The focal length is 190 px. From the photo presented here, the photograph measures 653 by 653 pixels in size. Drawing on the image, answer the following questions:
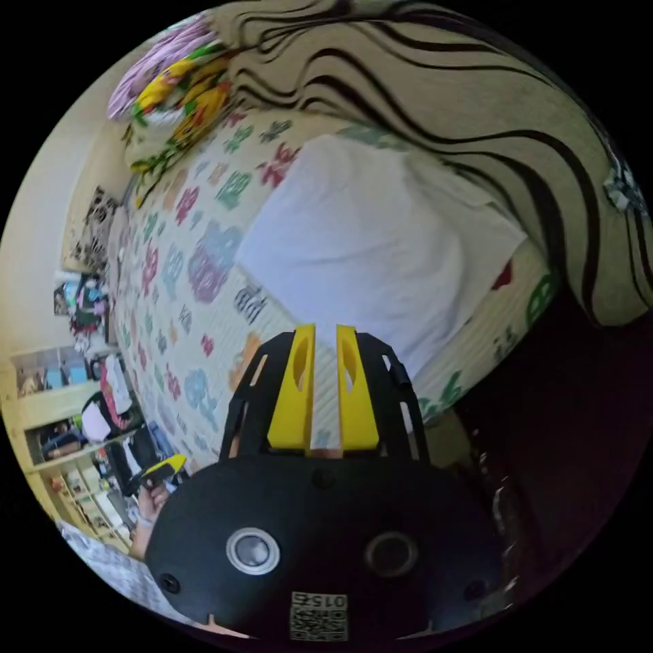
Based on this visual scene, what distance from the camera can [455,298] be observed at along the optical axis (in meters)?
0.184

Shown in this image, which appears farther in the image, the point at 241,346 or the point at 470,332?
the point at 241,346

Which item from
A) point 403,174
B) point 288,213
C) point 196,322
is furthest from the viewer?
point 196,322

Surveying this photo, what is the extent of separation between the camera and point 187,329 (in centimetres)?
39.9

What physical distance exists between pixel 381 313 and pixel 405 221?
0.371 ft

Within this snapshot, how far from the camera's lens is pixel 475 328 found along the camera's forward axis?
18.5 centimetres

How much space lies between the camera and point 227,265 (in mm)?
317

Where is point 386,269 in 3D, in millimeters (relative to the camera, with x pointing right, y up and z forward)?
(72, 73, 210)

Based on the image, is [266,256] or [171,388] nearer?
[266,256]

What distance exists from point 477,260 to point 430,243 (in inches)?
2.40

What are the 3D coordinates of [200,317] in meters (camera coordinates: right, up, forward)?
(-0.271, 0.032, 0.369)

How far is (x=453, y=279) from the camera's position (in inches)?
6.99

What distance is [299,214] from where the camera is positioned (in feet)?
0.805

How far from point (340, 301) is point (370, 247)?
7.6cm

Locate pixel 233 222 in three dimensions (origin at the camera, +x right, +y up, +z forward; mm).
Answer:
(-170, 206, 304)

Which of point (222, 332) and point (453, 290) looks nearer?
point (453, 290)

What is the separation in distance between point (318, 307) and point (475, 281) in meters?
0.197

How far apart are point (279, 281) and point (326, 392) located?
0.581ft

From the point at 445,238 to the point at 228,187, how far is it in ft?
1.354

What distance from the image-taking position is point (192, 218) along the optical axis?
363 mm

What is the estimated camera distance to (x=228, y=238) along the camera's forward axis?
311mm

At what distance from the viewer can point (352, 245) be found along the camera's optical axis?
218mm

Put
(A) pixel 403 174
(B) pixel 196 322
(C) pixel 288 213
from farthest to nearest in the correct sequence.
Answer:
(B) pixel 196 322 > (C) pixel 288 213 > (A) pixel 403 174
